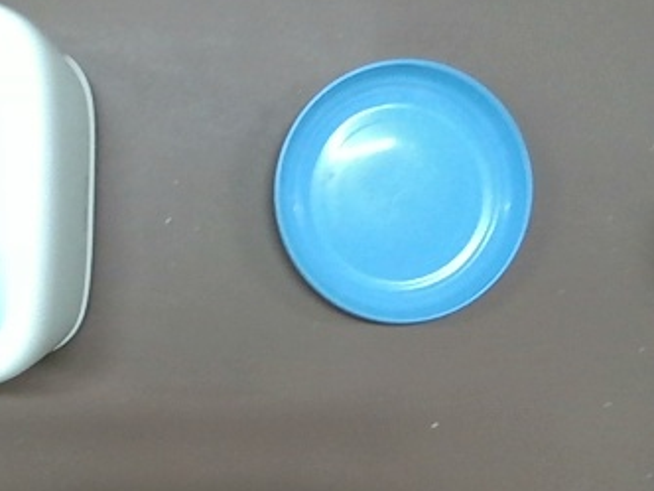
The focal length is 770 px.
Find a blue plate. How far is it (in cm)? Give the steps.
Pixel: (404, 190)
Edges: (402, 60), (402, 322)
Span in the image = 322 - 60 = 262 px
Real span ≈ 19.9 cm
Distance = focal length · real span / span in the image = 770 · 19.9 / 262 = 58.5 cm
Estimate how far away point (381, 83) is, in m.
0.578
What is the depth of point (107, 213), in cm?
58.6
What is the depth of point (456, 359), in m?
0.616
